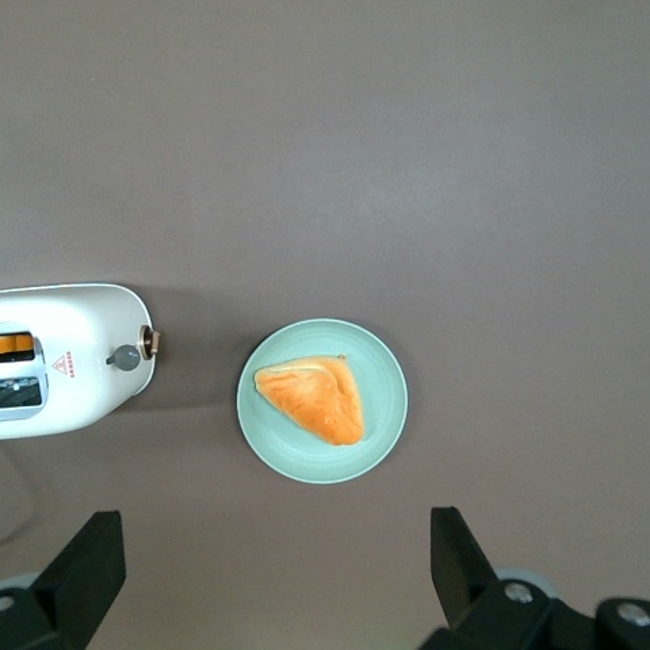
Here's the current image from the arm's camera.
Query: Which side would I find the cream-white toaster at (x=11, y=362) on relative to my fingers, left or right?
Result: Confirmed: left.
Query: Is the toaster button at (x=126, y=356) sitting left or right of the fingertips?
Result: My answer: left.
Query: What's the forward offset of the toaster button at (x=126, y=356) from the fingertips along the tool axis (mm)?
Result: About 327 mm, forward only.
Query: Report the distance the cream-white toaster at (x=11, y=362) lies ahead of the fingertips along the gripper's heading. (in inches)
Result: 12.5 in.
